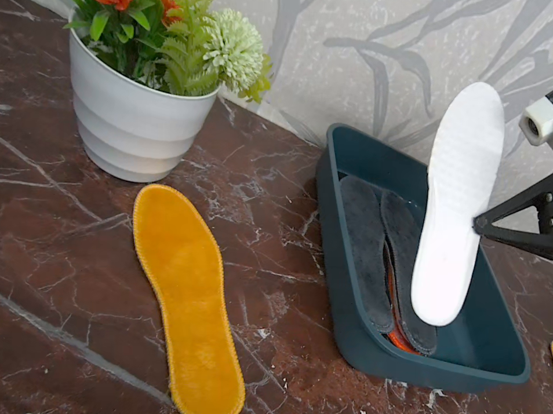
Compared with the grey felt insole at x=359, y=195, which side edge of the frame is the white insole at x=466, y=152 closer to, left or right?
1) right
2) left
1)
In the camera view, does sliding the white insole at x=466, y=152 toward the yellow insole at x=177, y=248 mean moving it right or left?
1) right
2) left
2)
Within the frame, could more equal-width items be lined up side by side to the right of the plant pot at x=138, y=125 than to its left?
1) no
2) yes
2)
If every pixel's x is replaced by image width minus x, does the grey felt insole at x=359, y=195 then sit to the left or right of the yellow insole at x=177, y=248?
1) right
2) left
2)
